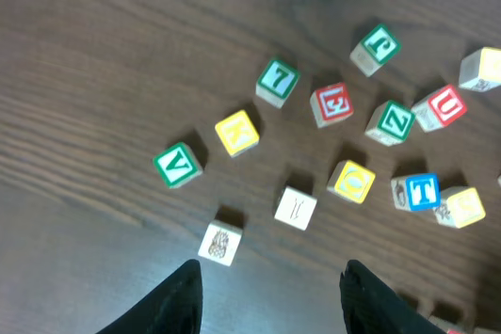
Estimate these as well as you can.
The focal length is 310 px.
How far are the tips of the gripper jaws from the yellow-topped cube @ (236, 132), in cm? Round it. Roughly 19 cm.
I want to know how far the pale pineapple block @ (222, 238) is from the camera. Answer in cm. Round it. The depth is 27 cm.
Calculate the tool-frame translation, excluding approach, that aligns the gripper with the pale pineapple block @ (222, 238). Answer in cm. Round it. It's 4 cm left and 10 cm down in the gripper's frame.
